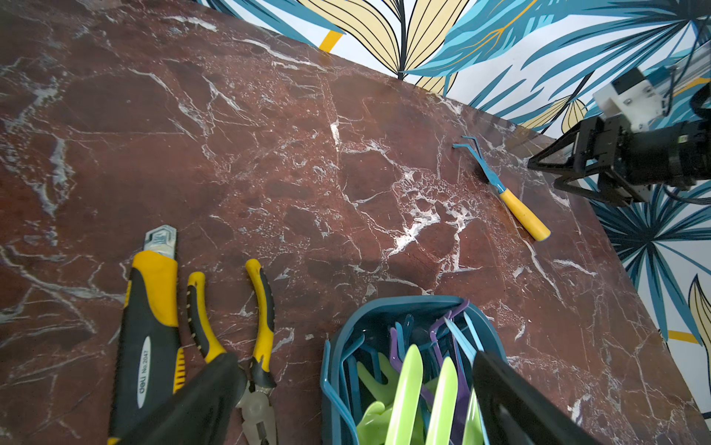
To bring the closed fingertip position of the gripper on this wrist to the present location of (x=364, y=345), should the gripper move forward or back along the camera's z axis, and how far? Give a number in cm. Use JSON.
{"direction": "forward", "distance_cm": 13.1}

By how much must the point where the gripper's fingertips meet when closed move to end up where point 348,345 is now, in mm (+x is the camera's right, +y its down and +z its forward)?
(-5, 35, 88)

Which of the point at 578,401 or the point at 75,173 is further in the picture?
the point at 578,401

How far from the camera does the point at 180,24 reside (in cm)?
30.8

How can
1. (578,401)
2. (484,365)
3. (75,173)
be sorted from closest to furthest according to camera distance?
(484,365) < (75,173) < (578,401)

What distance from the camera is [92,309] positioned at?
0.175 m

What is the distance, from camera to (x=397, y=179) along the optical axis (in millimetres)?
354

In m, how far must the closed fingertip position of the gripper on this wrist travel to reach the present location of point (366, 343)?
0.143

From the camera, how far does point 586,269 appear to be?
46.7 centimetres

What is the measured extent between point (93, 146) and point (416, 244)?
336 millimetres

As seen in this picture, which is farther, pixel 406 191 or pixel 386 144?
pixel 386 144

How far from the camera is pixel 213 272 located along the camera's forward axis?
214 millimetres

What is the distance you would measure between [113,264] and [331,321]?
17.9 centimetres

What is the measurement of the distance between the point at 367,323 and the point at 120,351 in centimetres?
16.6

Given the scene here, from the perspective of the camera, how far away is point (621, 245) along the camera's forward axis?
57.8 cm

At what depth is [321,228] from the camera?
27.4 cm

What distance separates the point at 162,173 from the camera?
23.0 cm

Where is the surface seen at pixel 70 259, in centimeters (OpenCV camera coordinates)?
(-20.7, 2.6, 18.1)

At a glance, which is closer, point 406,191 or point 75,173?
point 75,173

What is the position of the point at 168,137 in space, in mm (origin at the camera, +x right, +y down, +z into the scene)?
(-184, -78, 246)

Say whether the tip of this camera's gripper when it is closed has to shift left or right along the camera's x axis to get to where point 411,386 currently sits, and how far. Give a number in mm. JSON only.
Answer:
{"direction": "right", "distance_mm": 36}

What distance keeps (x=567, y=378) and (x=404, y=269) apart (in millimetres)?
273

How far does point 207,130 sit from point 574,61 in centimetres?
65.3

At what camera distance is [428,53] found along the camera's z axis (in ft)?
1.425

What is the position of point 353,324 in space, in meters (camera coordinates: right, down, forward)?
(-0.001, 0.069, 0.178)

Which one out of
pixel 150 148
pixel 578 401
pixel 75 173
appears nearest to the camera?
pixel 75 173

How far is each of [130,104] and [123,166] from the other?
0.068 meters
